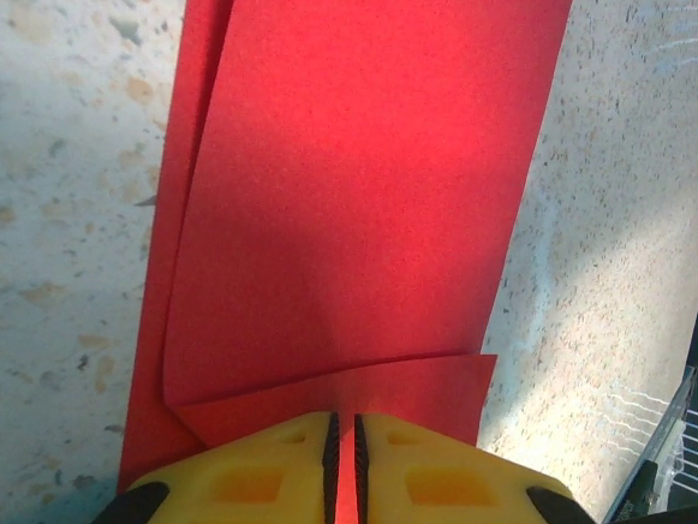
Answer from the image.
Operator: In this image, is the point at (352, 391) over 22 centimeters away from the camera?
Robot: No.
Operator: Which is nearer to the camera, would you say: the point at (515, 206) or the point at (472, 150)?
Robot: The point at (472, 150).
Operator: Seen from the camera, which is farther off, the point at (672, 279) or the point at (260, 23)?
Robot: The point at (672, 279).
